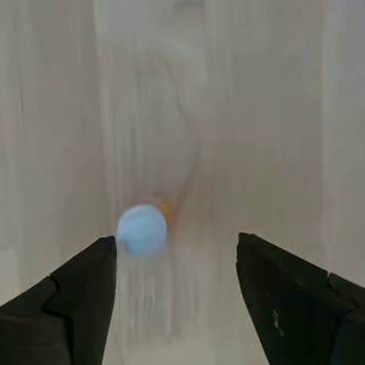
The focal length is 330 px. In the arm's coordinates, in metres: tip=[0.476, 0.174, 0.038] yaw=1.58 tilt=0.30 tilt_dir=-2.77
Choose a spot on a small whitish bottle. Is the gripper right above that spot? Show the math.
Small whitish bottle: pixel (142, 230)
Going straight down, the gripper lands at: (176, 222)
Gap right in the image ≈ -0.011 m
Gap up in the image ≈ 0.004 m
Image right, in the arm's axes = (cos(yaw), sin(yaw)) = (cos(1.58), sin(1.58)) = (-0.009, 1.000)
Image up, in the arm's axes = (-sin(yaw), cos(yaw)) = (-1.000, -0.009)
Move = gap right * image right + gap up * image up = -0.011 * (-0.009, 1.000) + 0.004 * (-1.000, -0.009) = (-0.004, -0.011) m
New position = tip + move = (0.476, 0.174) + (-0.004, -0.011) = (0.472, 0.163) m
Distance to move = sqrt((-0.004)^2 + (-0.011)^2) = 0.012 m
Lined up (within 0.02 m)? 0.012 < 0.02, so yes
